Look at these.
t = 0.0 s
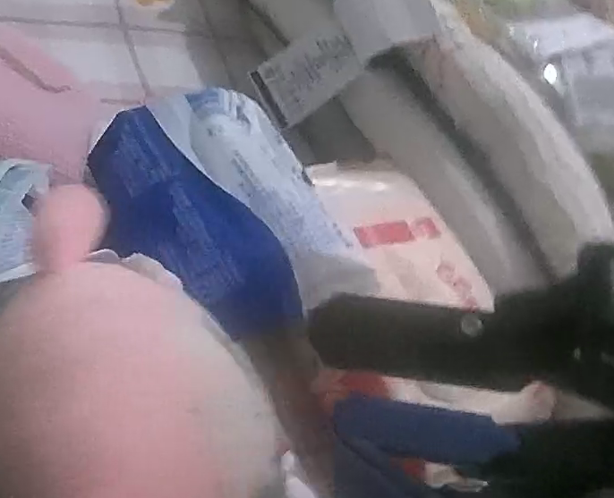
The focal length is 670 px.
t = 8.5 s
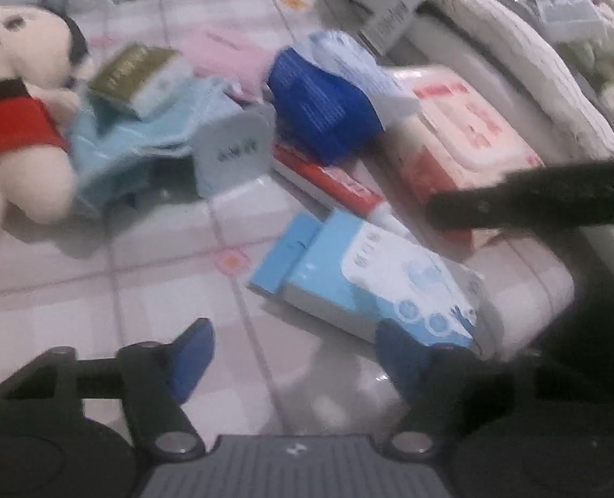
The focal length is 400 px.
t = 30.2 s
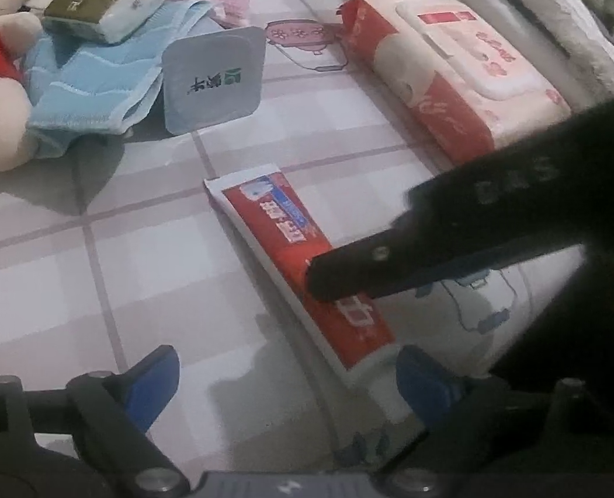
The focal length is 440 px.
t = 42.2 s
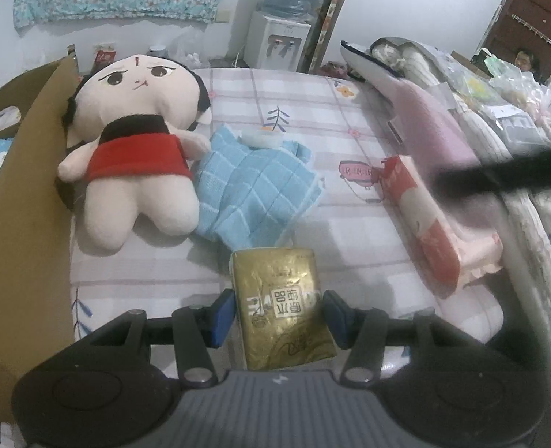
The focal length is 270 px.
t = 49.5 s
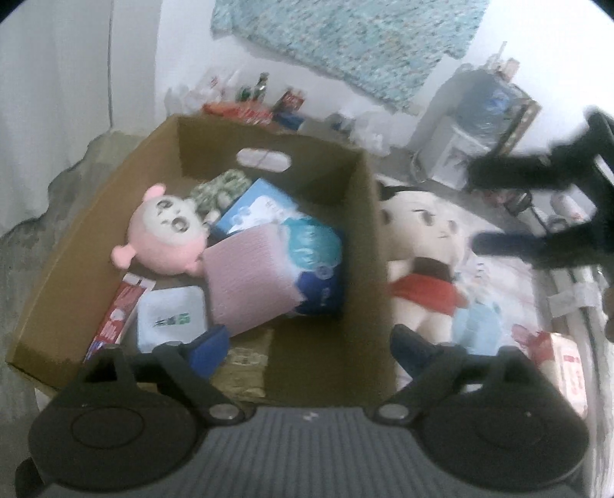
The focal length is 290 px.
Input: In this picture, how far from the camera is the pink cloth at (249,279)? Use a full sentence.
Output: From the look of it, the pink cloth at (249,279) is 24.6 centimetres from the camera.
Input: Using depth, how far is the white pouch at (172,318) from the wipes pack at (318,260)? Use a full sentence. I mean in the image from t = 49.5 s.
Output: The white pouch at (172,318) and the wipes pack at (318,260) sit about 16.2 centimetres from each other.
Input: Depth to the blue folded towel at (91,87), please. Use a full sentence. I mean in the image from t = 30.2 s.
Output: The blue folded towel at (91,87) has a depth from the camera of 19.8 centimetres.
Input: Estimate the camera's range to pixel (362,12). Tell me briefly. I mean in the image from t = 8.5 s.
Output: Pixel (362,12) appears at a camera distance of 48.1 centimetres.
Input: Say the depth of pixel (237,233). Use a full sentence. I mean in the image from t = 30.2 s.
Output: The estimated depth of pixel (237,233) from the camera is 22.2 centimetres.
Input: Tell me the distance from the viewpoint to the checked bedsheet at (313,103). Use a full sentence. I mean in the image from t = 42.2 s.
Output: The estimated depth of the checked bedsheet at (313,103) from the camera is 43.8 centimetres.
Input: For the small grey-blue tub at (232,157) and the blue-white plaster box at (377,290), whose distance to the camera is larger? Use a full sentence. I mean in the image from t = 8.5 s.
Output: As for the small grey-blue tub at (232,157) and the blue-white plaster box at (377,290), the farther away is the small grey-blue tub.
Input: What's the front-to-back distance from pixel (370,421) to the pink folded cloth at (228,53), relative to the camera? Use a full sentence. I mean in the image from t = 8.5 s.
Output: Behind pixel (370,421), at a greater camera distance, sits the pink folded cloth at (228,53), by 11.2 centimetres.
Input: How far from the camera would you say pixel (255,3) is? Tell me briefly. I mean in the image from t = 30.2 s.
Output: Pixel (255,3) sits 34.8 centimetres from the camera.
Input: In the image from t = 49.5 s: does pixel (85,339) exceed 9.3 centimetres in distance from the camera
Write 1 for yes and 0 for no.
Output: 1
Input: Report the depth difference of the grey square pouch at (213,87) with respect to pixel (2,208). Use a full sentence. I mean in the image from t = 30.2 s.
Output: The depth of the grey square pouch at (213,87) minus the depth of pixel (2,208) comes out to 4.4 centimetres.
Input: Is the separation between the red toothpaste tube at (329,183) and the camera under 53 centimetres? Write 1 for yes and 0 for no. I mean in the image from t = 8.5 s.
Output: 1
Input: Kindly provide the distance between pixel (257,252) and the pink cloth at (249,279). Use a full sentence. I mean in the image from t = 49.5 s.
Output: As the crow flies, pixel (257,252) to the pink cloth at (249,279) is 2.7 centimetres.
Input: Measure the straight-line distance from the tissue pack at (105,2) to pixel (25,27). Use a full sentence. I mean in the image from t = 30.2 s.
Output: The tissue pack at (105,2) and pixel (25,27) sit about 5.0 centimetres from each other.
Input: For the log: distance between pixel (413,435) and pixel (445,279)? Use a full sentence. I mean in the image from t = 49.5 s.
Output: Pixel (445,279) lies at a distance from pixel (413,435) of about 30.6 centimetres.
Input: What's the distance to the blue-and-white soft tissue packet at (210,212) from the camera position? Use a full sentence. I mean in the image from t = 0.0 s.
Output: Relative to the camera, the blue-and-white soft tissue packet at (210,212) sits at a depth of 27.2 centimetres.
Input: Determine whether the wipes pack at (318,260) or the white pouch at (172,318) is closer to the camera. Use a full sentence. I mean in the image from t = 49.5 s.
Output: Between the white pouch at (172,318) and the wipes pack at (318,260), the nearer to the camera turns out to be the white pouch.
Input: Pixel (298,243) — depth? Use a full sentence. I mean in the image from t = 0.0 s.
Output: From where the picture was taken, pixel (298,243) is about 27.5 centimetres away.
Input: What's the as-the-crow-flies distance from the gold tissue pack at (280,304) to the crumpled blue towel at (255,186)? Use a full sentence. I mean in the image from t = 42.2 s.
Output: The vector from the gold tissue pack at (280,304) to the crumpled blue towel at (255,186) has a length of 13.3 centimetres.
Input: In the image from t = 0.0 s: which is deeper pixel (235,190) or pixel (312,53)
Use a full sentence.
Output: Of pixel (235,190) and pixel (312,53), the more distant from the viewpoint is pixel (312,53).
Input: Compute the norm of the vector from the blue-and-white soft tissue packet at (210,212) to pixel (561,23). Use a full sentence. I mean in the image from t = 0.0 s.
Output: The blue-and-white soft tissue packet at (210,212) and pixel (561,23) are 41.6 centimetres apart.
